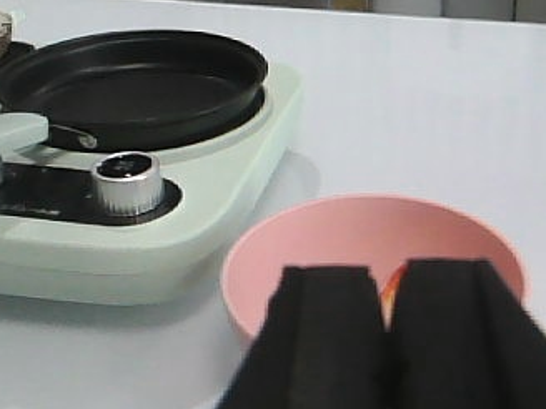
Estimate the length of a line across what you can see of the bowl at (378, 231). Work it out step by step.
True size ≈ 13.4 cm
Edge pixels: (221, 277), (502, 237)
Size in pixels = √((502 - 221)² + (277 - 237)²) = 284 px
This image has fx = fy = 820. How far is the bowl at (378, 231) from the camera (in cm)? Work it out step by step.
Distance = focal length × true size / size in pixels = 820 × 13.4 / 284 = 38.7 cm
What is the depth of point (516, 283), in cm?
35.8
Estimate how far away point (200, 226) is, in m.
0.387
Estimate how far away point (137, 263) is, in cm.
37.2
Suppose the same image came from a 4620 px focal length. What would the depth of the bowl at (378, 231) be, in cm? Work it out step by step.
Distance = focal length × true size / size in pixels = 4620 × 13.4 / 284 = 218.0 cm
